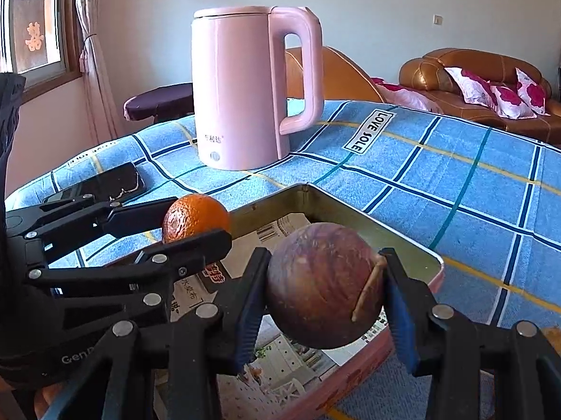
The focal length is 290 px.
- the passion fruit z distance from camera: 3 inches.
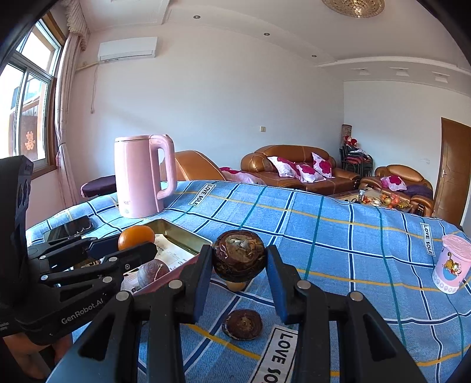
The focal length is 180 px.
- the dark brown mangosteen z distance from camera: 4 inches.
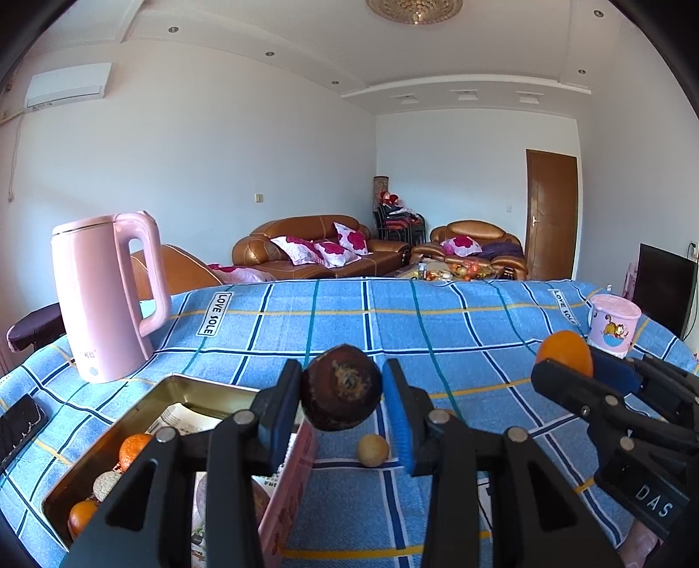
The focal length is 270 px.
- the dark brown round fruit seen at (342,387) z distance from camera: 4 inches.
